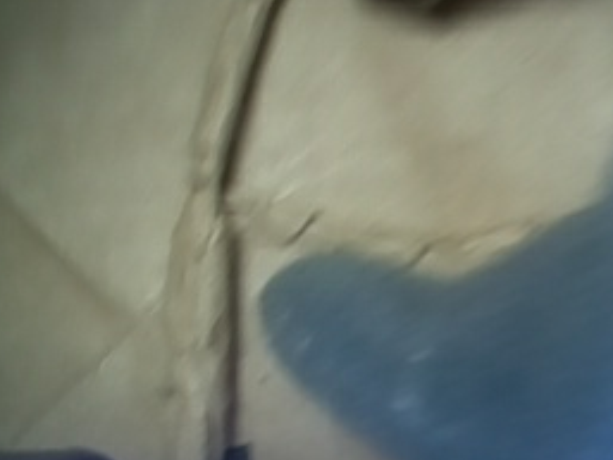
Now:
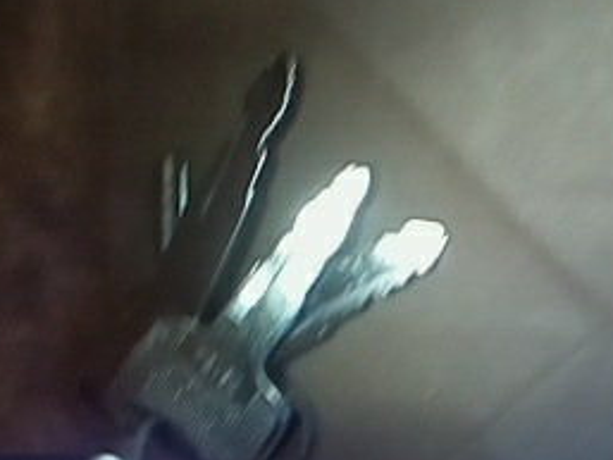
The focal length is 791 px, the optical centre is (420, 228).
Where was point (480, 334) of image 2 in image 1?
[6, 353]
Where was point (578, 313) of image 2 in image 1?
[102, 323]
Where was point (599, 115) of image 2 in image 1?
[125, 133]
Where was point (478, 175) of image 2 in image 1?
[9, 192]
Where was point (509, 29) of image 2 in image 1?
[44, 55]
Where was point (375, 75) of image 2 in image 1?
out of view
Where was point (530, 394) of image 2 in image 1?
[54, 411]
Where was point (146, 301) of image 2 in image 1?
out of view
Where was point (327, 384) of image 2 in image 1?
out of view
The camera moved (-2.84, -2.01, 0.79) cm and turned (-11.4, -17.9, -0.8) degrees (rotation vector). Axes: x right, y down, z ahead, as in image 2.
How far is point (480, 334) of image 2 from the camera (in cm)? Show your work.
Same point in image 1: (6, 353)
Lens distortion: too large to triangulate
Depth by eye ≈ 10.6 cm
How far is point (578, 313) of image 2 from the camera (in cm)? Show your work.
Same point in image 1: (102, 323)
Lens distortion: small
Without the rotation = (102, 323) rotated by (11.4, 17.9, 0.8) degrees = (366, 160)
Shift in x = 366 − 578 = -212 px
Pixels from centre = 366 − 420 = -54 px
Depth = (focal length × move right − pixels from centre × move ahead) / shift = (791 × (-2.84) − (-54) × 0.79) / (-212) = (-2246.44 − (-42.66)) / (-212) = -2203.78 / (-212) = 10.4 cm
